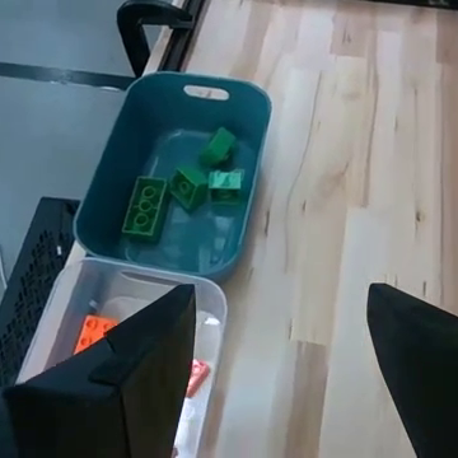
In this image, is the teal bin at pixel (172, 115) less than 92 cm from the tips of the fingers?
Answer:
Yes.
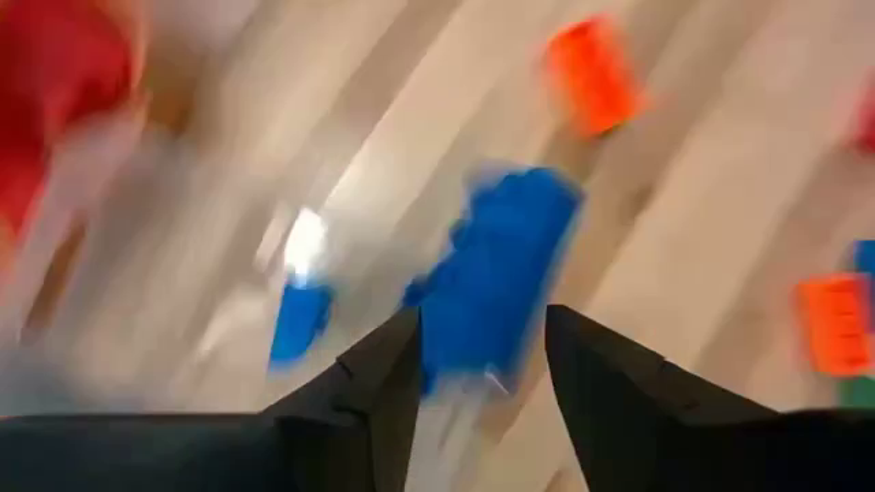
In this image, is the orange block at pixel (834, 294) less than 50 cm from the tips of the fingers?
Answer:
Yes.
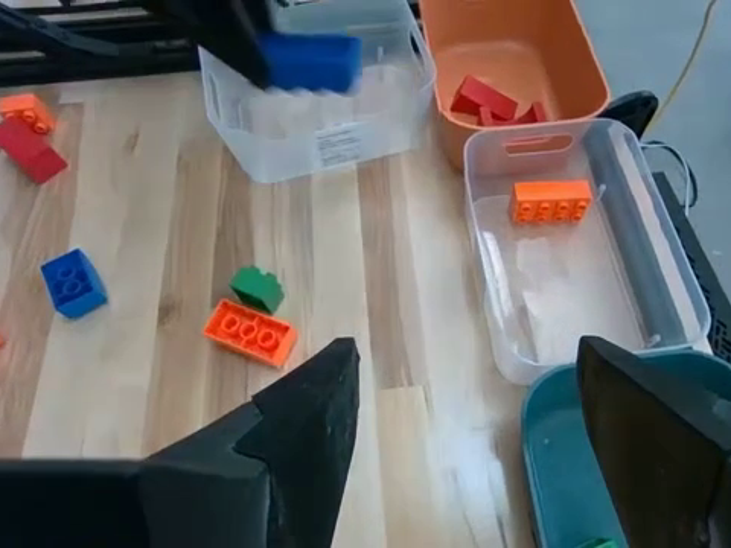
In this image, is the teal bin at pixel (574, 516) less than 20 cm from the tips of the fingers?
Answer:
No.
